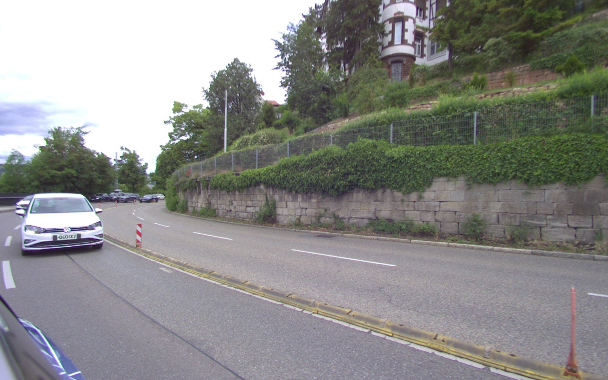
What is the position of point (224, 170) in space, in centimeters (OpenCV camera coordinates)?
(-466, -112, 1968)

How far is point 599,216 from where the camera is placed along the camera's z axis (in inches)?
284

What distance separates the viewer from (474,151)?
29.3 feet

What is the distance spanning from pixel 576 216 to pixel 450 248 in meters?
2.85

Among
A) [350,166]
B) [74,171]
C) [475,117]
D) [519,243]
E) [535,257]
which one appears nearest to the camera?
[535,257]

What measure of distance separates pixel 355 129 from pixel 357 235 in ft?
12.7

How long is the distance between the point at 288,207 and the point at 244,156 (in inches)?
202

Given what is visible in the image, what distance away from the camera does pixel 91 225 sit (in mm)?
9581

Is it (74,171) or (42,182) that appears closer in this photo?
(42,182)

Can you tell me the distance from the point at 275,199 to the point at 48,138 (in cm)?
5766

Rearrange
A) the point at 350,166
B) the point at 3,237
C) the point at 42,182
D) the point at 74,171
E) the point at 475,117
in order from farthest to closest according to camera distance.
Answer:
the point at 74,171 > the point at 42,182 > the point at 3,237 > the point at 350,166 > the point at 475,117

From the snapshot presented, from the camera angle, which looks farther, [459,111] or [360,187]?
[360,187]

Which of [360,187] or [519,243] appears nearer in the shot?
[519,243]

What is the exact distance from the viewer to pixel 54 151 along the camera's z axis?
47.3 metres

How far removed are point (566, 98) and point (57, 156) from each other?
56.7 m

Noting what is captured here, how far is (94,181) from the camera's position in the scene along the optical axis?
50.7 meters

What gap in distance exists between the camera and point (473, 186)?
29.0ft

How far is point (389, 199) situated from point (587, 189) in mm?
4911

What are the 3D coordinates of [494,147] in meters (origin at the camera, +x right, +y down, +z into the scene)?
(5.33, -1.09, 8.61)

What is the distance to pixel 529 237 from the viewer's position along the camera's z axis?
802cm

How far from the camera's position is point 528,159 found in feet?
26.1

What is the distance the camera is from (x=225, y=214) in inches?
728

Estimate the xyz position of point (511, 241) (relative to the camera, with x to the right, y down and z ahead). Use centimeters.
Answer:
(548, 132, 816)
